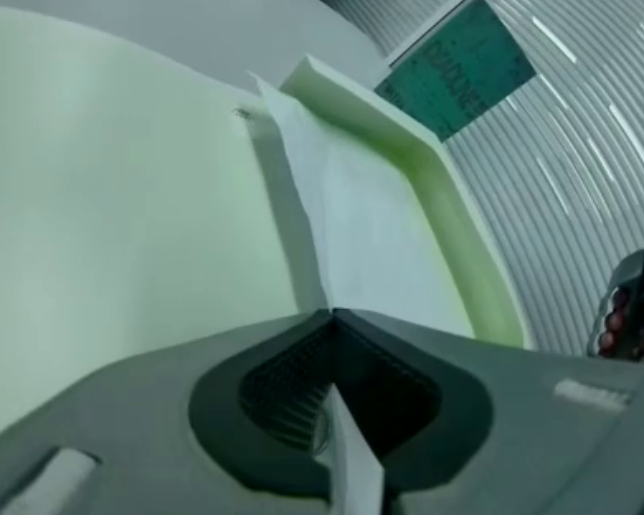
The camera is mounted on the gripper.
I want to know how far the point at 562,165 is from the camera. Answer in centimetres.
37.4 centimetres
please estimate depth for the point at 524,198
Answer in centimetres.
45.1 centimetres
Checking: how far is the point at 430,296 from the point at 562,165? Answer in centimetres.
47.8 centimetres
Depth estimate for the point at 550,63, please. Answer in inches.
12.5 inches
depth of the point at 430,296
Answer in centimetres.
23.8 centimetres
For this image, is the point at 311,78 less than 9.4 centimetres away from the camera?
No
